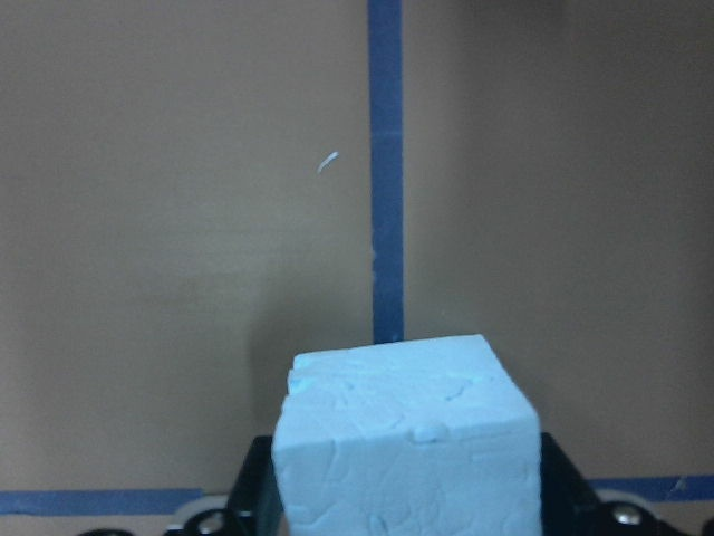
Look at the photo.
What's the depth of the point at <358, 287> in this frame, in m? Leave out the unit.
0.171
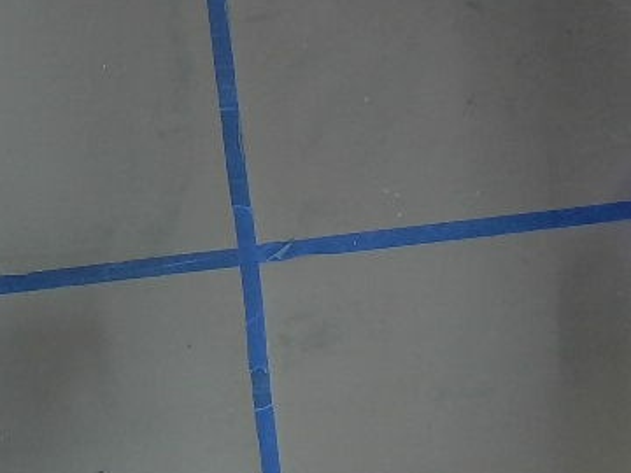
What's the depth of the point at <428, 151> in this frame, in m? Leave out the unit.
0.434
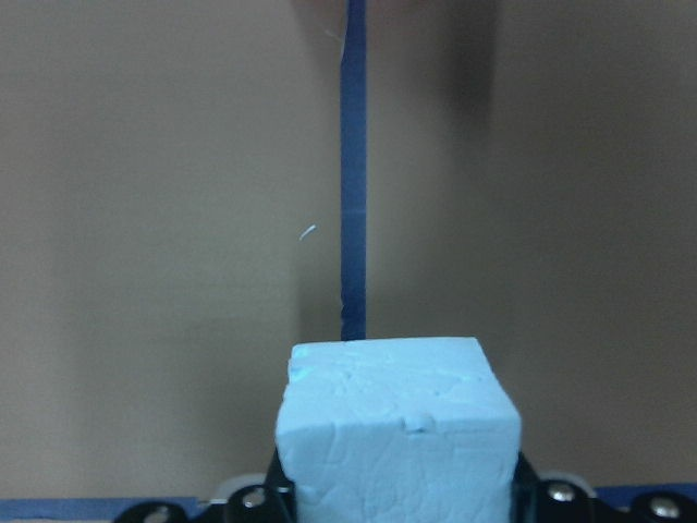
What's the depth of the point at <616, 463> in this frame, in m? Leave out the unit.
0.237
